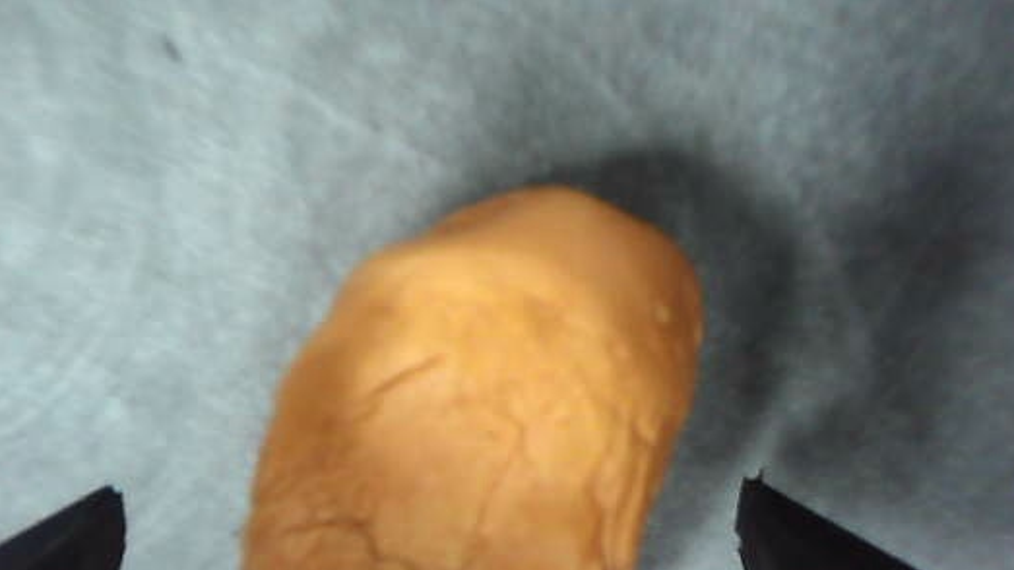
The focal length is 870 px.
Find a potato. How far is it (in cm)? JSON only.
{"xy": [485, 402], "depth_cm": 9.4}
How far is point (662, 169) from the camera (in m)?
0.13
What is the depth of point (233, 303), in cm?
15.6
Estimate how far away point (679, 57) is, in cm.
12.5
